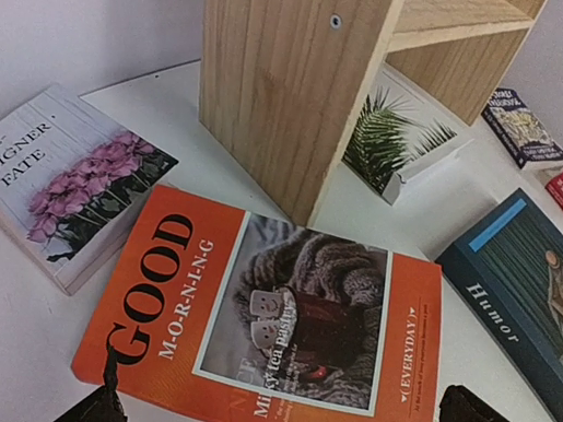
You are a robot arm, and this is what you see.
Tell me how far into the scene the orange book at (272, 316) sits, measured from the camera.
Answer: 0.273 meters
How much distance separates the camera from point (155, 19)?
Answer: 0.459 meters
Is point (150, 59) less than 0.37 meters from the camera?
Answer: No
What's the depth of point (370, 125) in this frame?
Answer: 0.435 meters
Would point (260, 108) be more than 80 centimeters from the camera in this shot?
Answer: No
